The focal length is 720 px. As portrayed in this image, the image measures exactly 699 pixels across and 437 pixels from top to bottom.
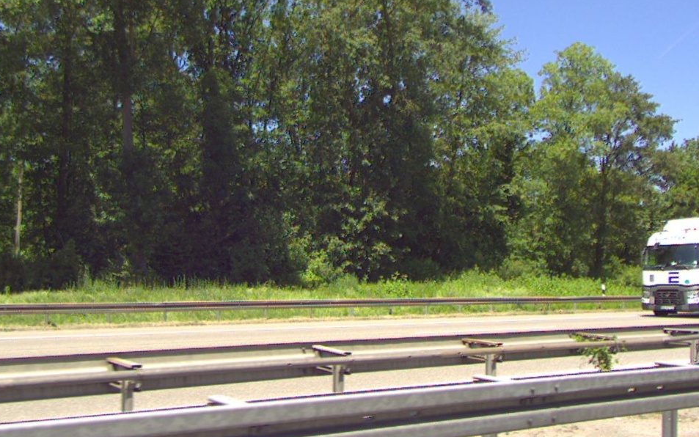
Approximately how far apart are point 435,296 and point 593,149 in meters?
27.4

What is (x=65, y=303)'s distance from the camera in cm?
2114

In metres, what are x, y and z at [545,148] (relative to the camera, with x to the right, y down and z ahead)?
(13.72, -4.76, 54.64)

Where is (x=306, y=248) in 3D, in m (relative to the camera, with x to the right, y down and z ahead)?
(-2.75, 1.88, 45.68)

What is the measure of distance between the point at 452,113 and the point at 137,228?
2913cm

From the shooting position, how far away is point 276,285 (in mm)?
35368

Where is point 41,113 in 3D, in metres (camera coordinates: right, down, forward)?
(-17.09, -5.66, 38.43)

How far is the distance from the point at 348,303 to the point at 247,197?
709 inches

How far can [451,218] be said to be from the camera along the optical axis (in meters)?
60.1

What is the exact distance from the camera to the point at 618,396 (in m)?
5.26

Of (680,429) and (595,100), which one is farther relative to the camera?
(595,100)

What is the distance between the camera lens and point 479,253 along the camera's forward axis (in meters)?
58.4

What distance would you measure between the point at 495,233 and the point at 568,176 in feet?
30.0

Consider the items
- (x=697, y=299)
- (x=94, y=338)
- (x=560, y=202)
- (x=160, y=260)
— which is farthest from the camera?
(x=560, y=202)

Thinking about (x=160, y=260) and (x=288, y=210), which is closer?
(x=160, y=260)

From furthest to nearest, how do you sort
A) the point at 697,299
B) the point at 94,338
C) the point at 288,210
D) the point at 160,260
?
the point at 288,210 → the point at 160,260 → the point at 697,299 → the point at 94,338

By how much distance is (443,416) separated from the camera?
4.22 meters

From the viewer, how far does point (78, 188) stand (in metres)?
40.1

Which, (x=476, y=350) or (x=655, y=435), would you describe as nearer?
(x=655, y=435)

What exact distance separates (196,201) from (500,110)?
93.3ft

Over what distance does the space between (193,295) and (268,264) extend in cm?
1501

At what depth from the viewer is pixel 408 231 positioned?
172ft

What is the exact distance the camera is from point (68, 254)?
36902mm
